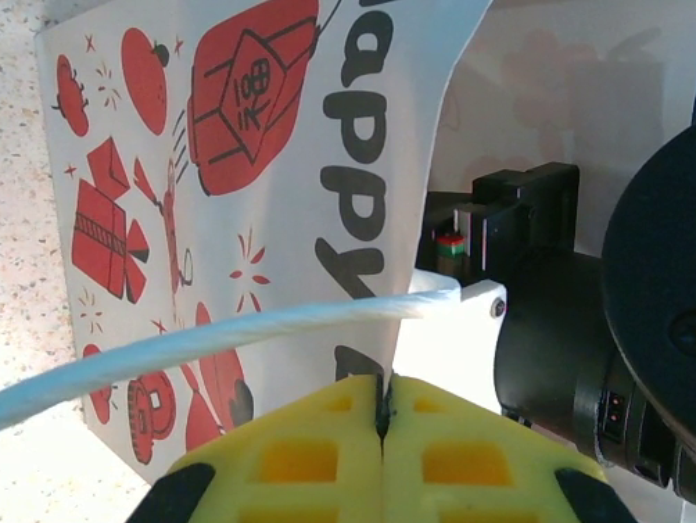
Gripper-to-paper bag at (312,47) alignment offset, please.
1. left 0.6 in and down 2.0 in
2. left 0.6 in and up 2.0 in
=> 2. left 0.6 in and up 2.0 in
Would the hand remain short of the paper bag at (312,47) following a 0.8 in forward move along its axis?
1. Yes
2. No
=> 1. Yes
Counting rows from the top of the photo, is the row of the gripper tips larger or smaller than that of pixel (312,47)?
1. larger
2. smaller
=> 1. larger
